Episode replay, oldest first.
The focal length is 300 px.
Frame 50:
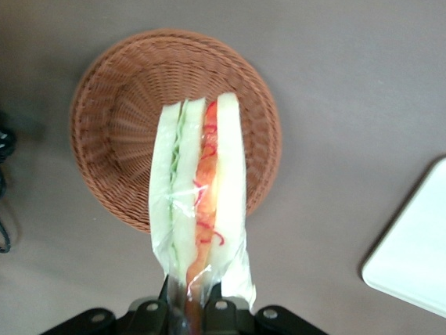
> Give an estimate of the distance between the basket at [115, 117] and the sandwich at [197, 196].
Around 36.2cm, point to point.
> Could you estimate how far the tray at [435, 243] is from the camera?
It's roughly 50.8cm from the lens.
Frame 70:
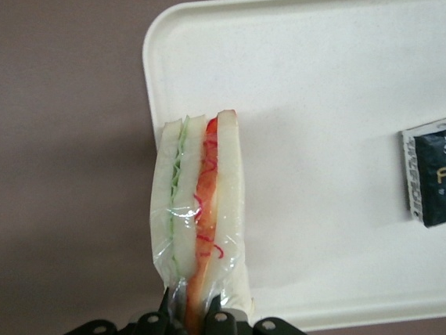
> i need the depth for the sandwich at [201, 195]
Somewhere near 14.3cm.
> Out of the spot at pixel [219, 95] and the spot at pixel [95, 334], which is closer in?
The spot at pixel [95, 334] is the nearer one.
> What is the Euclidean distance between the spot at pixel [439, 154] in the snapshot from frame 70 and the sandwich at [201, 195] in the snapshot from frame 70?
Roughly 18.0cm in a straight line.
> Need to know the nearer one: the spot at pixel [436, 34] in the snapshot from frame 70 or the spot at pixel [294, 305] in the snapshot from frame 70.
The spot at pixel [436, 34] in the snapshot from frame 70 sits closer.
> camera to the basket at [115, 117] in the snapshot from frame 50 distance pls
Looks like 46.3cm.
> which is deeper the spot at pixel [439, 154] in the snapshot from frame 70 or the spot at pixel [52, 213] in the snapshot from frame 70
I think the spot at pixel [52, 213] in the snapshot from frame 70.
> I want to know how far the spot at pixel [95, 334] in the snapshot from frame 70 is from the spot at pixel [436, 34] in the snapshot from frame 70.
The distance is about 27.4cm.
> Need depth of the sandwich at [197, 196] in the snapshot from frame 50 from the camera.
Its depth is about 14.4cm.
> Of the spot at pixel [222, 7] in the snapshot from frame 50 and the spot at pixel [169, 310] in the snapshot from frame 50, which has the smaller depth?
That would be the spot at pixel [169, 310] in the snapshot from frame 50.
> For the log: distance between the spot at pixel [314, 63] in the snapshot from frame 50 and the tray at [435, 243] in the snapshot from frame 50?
It comes to 37.6cm.
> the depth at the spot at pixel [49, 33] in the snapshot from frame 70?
About 21.8cm from the camera.
